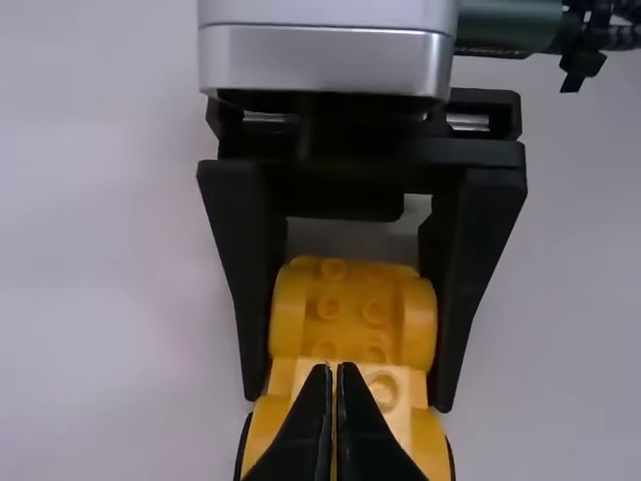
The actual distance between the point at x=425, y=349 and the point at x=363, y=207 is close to 65 millimetres.
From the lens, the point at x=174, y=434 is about 132 millimetres away.
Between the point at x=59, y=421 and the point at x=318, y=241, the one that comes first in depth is the point at x=59, y=421.
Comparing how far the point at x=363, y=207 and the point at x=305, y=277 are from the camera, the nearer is the point at x=305, y=277.
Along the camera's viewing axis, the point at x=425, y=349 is 117 millimetres out.
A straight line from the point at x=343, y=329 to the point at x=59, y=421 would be 104 millimetres long.
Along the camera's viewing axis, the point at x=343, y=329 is 119 millimetres out.
